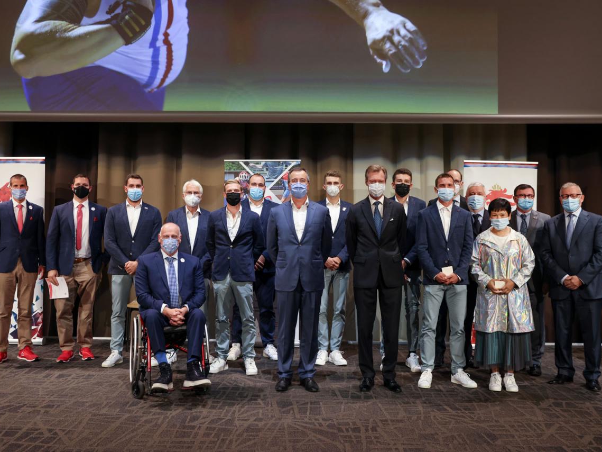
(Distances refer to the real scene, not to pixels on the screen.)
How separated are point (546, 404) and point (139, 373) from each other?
2897mm

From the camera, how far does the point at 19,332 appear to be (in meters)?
4.51

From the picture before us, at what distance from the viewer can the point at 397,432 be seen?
2.86 m

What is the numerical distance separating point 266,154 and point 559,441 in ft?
13.3

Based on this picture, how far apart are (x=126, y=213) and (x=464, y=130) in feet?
12.7

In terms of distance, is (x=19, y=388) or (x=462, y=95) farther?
(x=462, y=95)

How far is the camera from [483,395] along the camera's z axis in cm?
358

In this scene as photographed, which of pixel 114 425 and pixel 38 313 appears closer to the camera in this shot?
pixel 114 425

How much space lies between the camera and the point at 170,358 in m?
4.40

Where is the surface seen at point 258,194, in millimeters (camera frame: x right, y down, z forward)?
(-404, -296, 4535)

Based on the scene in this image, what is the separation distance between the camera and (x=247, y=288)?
4.21m

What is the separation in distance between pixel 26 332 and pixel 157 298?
5.88ft

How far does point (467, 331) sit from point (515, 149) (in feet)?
8.23

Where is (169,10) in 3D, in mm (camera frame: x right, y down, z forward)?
(-1348, -2200, 4921)

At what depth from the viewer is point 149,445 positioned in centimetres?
265

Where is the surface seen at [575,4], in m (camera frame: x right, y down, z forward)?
(2.79, -2.25, 4.93)

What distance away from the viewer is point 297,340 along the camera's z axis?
204 inches

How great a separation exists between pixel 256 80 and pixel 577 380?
157 inches

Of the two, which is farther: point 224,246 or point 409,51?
point 409,51

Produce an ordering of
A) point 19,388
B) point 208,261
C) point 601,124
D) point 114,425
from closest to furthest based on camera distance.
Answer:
point 114,425
point 19,388
point 208,261
point 601,124

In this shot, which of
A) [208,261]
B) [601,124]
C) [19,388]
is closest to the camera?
[19,388]

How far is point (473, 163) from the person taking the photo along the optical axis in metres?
5.14

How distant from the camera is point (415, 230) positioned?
4.19 metres
